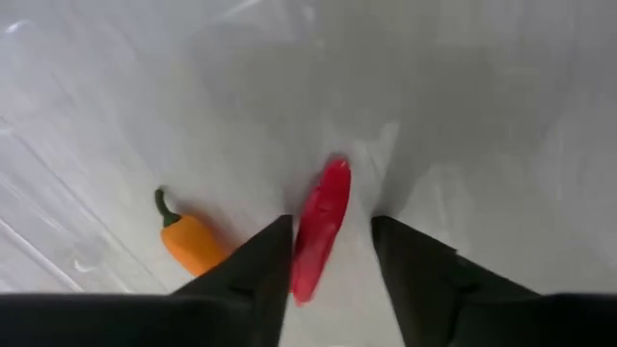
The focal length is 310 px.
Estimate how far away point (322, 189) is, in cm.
9.4
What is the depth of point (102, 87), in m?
0.087
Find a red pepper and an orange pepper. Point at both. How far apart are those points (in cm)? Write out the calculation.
Red pepper: pixel (323, 228), depth ≈ 9.7 cm
Orange pepper: pixel (188, 242), depth ≈ 10.7 cm
Difference across the image ≈ 4.6 cm
Depth difference = 10.7 - 9.7 = 1.0 cm
Distance = √(difference across the image² + depth difference²) = √(4.6² + 1.0²) = 4.7 cm
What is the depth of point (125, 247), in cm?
12.6
